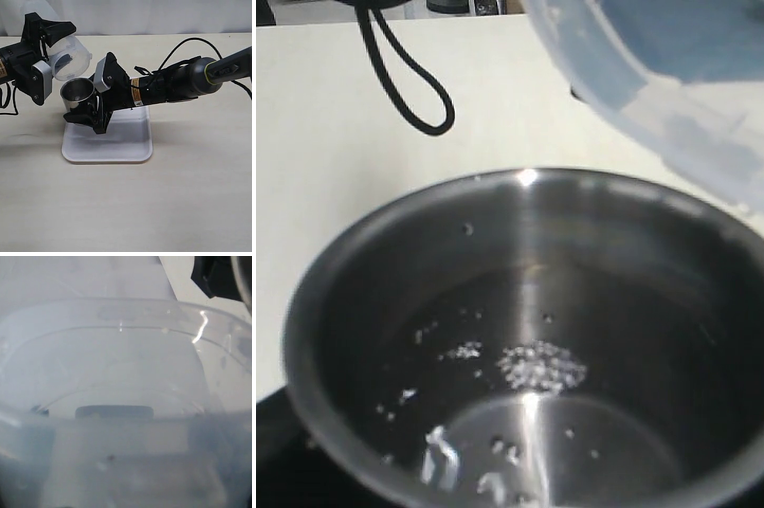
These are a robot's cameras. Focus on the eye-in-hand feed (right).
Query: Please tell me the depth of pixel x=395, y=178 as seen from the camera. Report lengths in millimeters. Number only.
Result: 315
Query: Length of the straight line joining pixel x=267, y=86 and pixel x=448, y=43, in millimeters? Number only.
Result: 159
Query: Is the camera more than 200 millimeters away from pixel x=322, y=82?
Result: Yes.
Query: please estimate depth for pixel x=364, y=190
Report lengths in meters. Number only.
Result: 0.306
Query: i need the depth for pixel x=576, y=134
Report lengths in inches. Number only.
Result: 13.9
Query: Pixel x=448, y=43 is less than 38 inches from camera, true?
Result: Yes.
